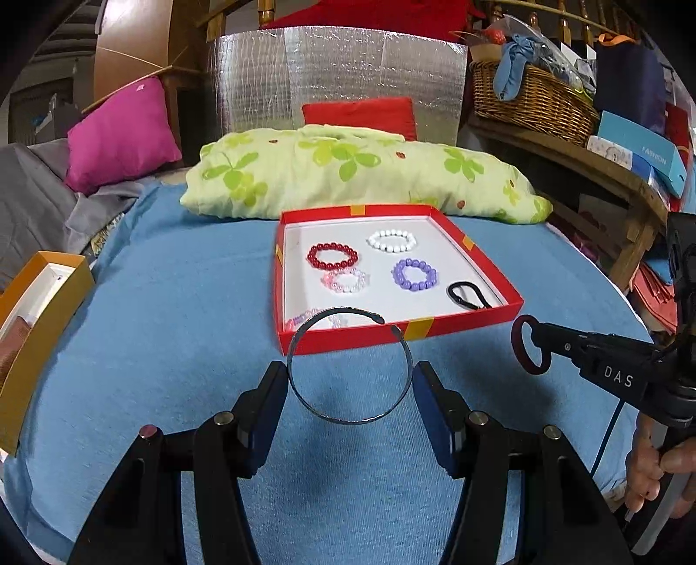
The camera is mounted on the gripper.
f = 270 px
**Question:** I want to know how far point (x=198, y=101) is from the camera.
**Answer:** 69.5 cm.

**Question:** In this image, which is closer: point (x=377, y=410) or point (x=468, y=96)?
**Answer:** Point (x=377, y=410).

**Question:** Need depth of point (x=396, y=387) from the camera.
**Answer:** 21.3 cm.

**Question:** Tell me how far into the scene point (x=208, y=117) sits, measured from the camera.
**Answer:** 75.6 cm.

**Question:** How far is point (x=376, y=462) located from point (x=570, y=303)?
**Answer:** 36.7 cm.

